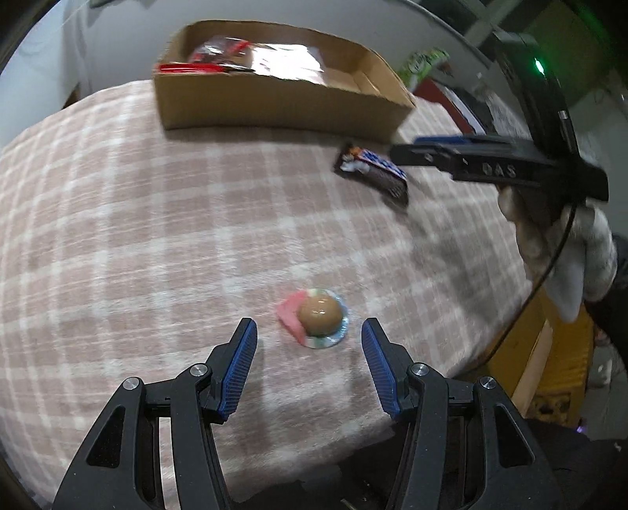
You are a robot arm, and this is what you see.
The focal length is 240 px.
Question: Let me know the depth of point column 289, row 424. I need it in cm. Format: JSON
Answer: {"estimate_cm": 13.1}

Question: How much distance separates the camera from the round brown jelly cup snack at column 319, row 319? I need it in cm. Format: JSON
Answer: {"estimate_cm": 14.7}

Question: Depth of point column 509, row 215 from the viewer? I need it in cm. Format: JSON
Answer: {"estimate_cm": 14.4}

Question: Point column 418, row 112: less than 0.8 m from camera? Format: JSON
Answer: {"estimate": true}

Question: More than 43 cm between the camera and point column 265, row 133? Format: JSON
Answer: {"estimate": false}

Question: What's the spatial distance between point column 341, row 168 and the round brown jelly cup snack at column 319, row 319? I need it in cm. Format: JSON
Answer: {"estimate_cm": 13.6}

